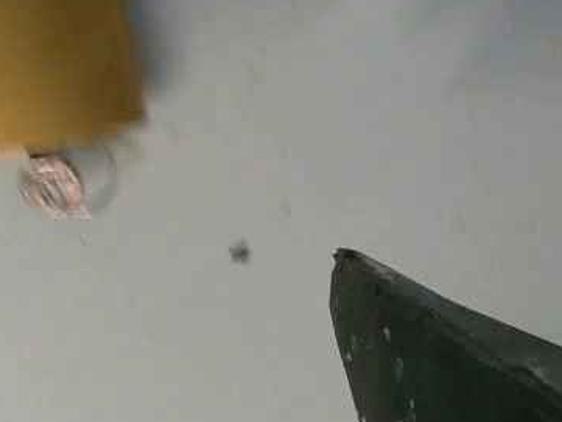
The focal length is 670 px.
The range from the camera to the surface at <432, 196> is 0.205 meters.
Comparing the surface at <256, 167> and the surface at <509, 418>, the smaller distance from the camera belongs to the surface at <509, 418>.
The front-to-back separation from the surface at <453, 357> back to the surface at <547, 332> is 0.123 meters.
Relative to the camera, the surface at <411, 70> sits at a depth of 0.192 meters.
